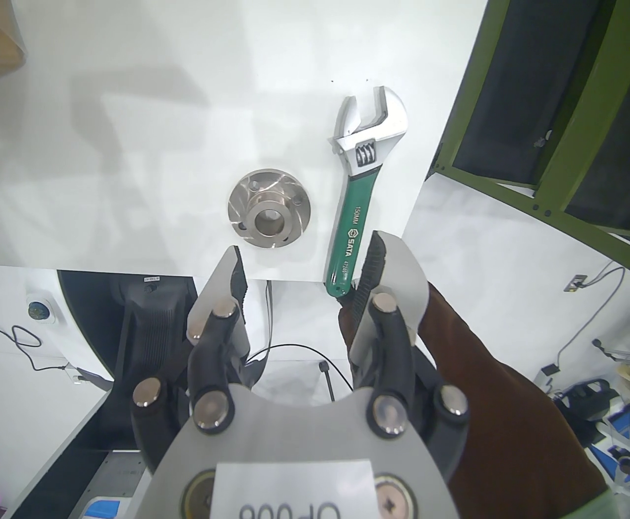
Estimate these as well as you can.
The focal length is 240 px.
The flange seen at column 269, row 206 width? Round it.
It measures about 2 inches.
